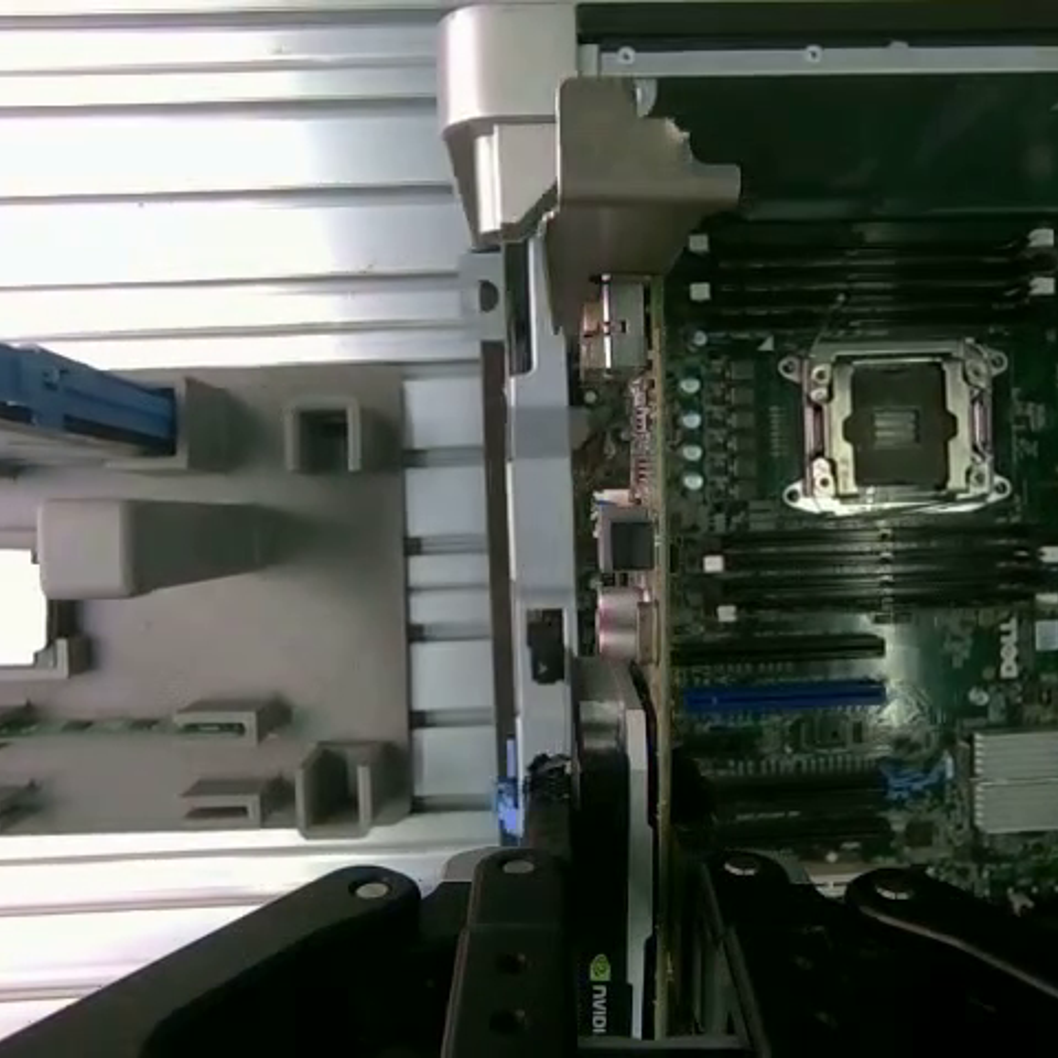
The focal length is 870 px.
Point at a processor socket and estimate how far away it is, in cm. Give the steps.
Position in the image: (898, 413)
Endpoints: (806, 429), (991, 426)
Span in the image = √((991 - 806)² + (429 - 426)²) = 185 px
Physical span ≈ 8.3 cm
Distance from the camera = focal length · physical span / span in the image = 870 · 8.3 / 185 = 39.0 cm
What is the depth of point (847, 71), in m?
0.232
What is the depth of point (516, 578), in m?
0.232
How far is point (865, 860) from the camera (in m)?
0.388
